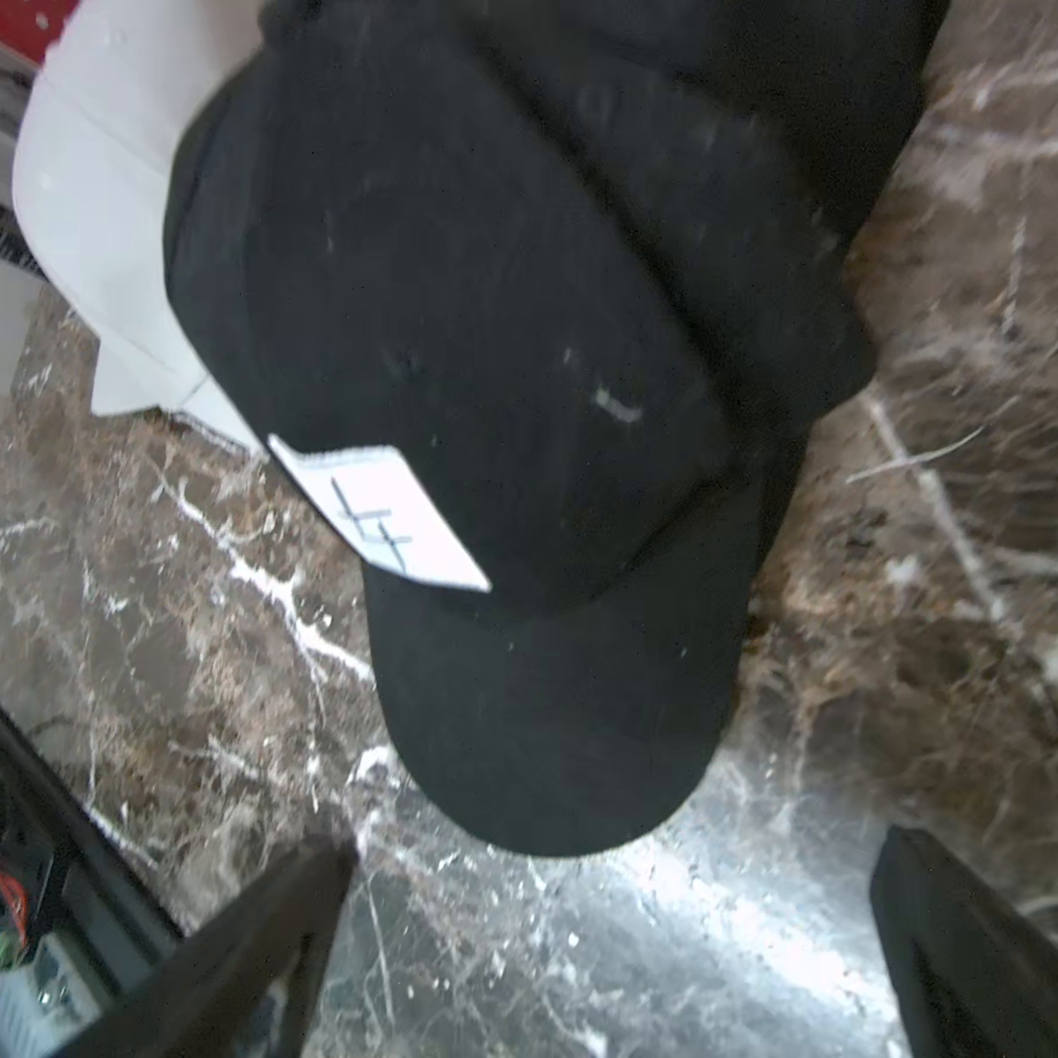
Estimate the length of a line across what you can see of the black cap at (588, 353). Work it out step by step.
True span ~ 13.7 cm
Edges: (307, 496), (832, 231)
Span in the image = sqrt((832 - 307)**2 + (496 - 231)**2) = 588 px
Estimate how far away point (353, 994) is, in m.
0.235
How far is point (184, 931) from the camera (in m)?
0.293
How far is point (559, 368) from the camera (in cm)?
11.9
